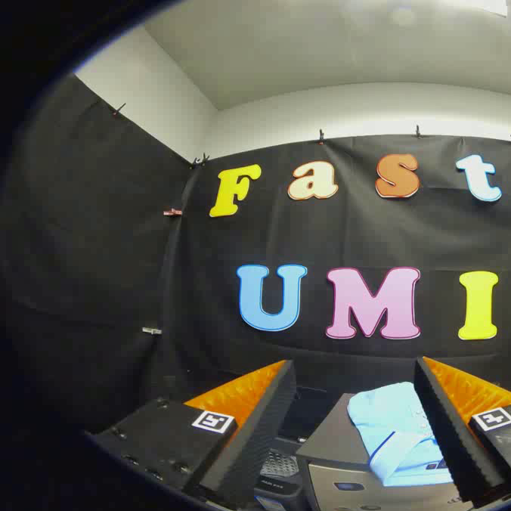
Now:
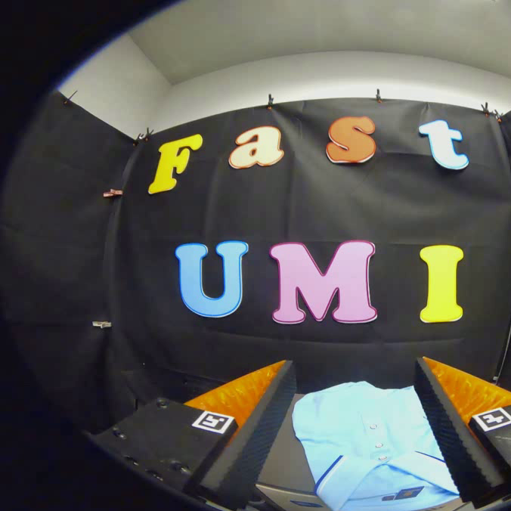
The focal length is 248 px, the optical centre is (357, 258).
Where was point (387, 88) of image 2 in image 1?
[425, 122]
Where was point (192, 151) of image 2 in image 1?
[251, 180]
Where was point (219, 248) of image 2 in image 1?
[280, 270]
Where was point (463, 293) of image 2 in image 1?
[498, 314]
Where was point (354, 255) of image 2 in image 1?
[402, 280]
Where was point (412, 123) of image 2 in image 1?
[450, 159]
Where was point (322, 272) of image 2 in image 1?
[373, 294]
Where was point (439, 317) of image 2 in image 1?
[475, 334]
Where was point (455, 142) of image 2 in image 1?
[489, 175]
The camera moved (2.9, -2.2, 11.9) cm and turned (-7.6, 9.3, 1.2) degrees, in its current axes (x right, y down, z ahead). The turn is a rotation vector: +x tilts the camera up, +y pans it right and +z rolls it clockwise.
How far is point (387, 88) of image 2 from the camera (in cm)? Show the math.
Same point in image 1: (425, 122)
Lens distortion: too large to triangulate
Depth by eye ≈ 110.3 cm
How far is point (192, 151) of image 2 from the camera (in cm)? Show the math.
Same point in image 1: (251, 180)
Lens distortion: too large to triangulate
Depth by eye ≈ 89.1 cm
